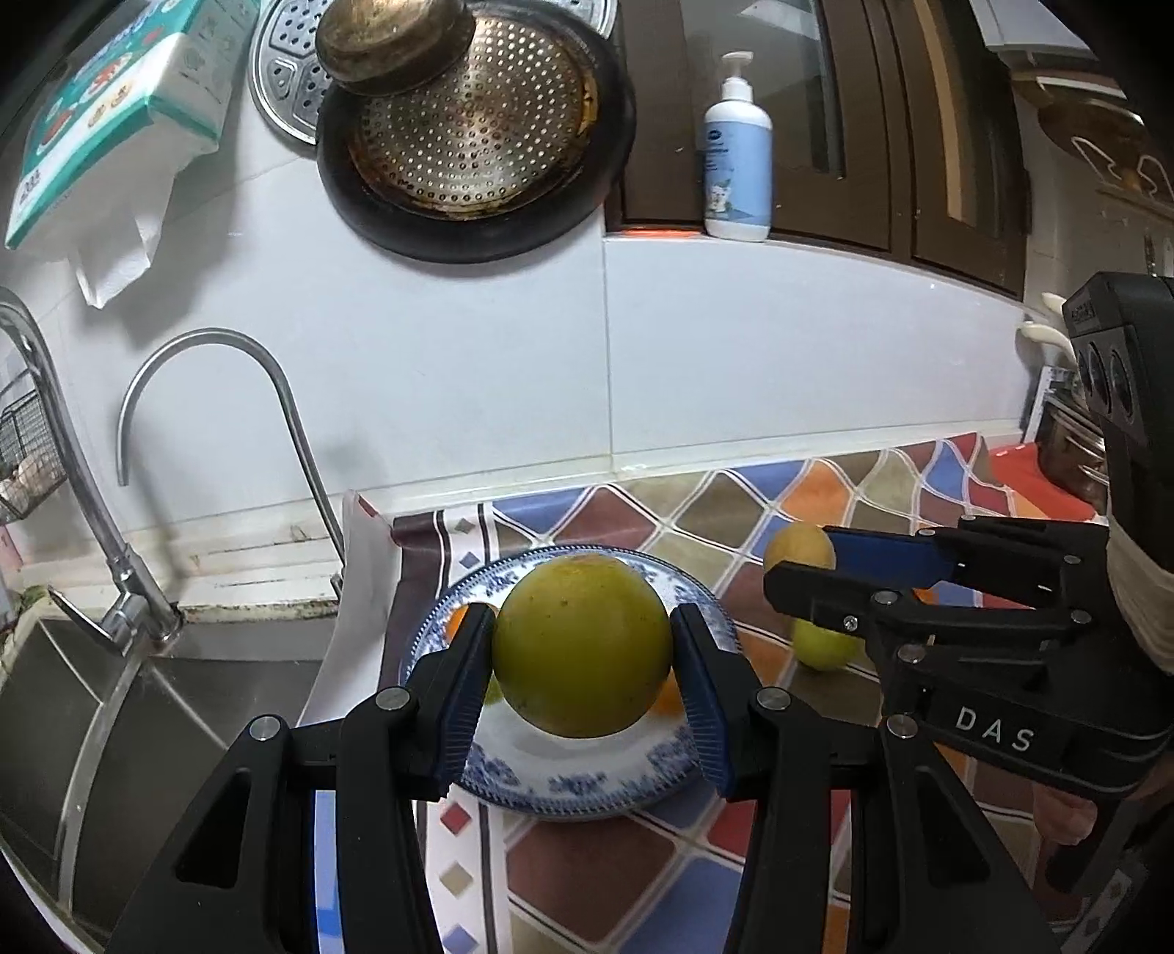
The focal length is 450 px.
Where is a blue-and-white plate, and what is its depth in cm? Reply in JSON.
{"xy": [519, 766], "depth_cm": 21.3}
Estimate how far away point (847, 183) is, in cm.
34.5
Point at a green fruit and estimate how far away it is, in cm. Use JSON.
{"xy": [580, 637], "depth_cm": 9.6}
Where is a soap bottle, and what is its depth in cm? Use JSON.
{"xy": [735, 124], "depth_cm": 26.1}
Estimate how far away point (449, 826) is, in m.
0.19
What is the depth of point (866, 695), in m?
0.23
